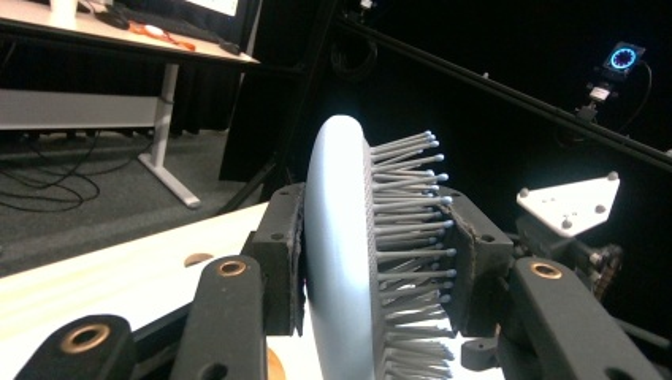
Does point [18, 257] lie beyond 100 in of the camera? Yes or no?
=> No
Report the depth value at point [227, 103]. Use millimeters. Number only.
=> 2317
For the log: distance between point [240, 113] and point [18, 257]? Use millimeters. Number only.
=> 953
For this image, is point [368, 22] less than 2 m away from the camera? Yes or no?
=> Yes
